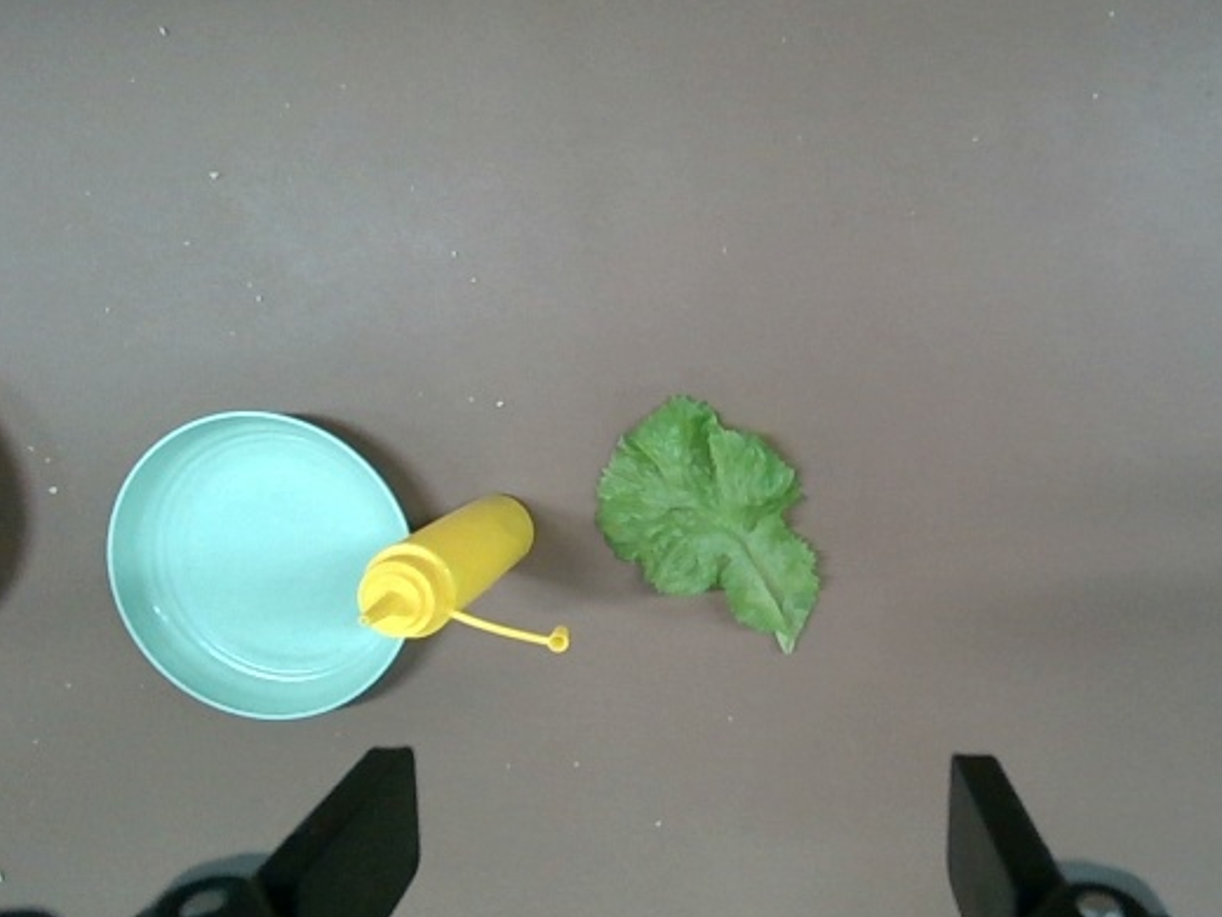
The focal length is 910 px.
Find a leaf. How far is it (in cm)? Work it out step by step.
Pixel: (708, 518)
Opposite edges: (610, 461), (816, 564)
Span in the image = sqrt((816 - 610)^2 + (564 - 461)^2) = 230 px
True span ≈ 14.2 cm
Depth = focal length * true span / span in the image = 910 * 14.2 / 230 = 56.2 cm
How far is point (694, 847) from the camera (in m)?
0.601
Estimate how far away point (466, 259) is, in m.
0.555
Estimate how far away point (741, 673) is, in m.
0.582
